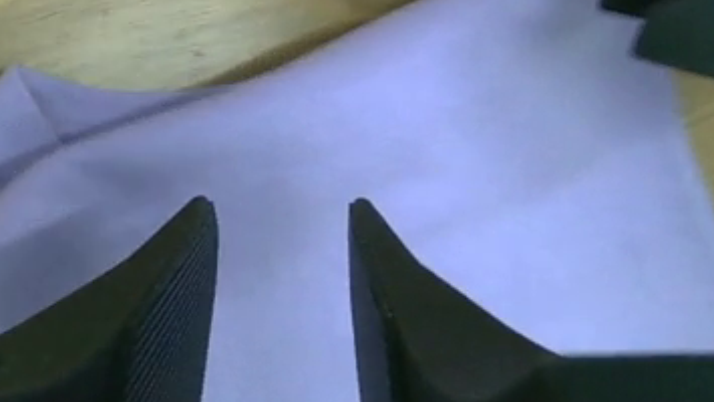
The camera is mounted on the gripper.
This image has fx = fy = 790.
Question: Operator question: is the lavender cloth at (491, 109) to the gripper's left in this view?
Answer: Nope

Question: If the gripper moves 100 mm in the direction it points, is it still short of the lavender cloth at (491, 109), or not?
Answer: Nope

